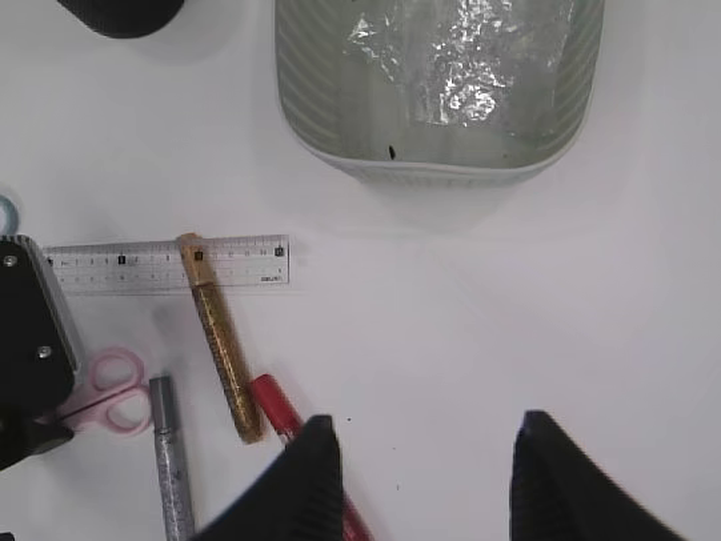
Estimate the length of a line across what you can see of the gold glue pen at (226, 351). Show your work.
Real size ≈ 13.0 cm
Edges: (188, 235), (256, 441)
Size in pixels = √((256 - 188)² + (441 - 235)²) = 217 px
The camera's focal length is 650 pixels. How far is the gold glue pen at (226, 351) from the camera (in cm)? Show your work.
Distance from the camera = focal length · real size / size in pixels = 650 · 13.0 / 217 = 38.9 cm
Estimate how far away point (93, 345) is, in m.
0.404
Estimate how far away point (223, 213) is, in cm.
40.4
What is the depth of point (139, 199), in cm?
40.8
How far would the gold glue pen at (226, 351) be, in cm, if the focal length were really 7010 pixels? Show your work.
Distance from the camera = focal length · real size / size in pixels = 7010 · 13.0 / 217 = 420.0 cm
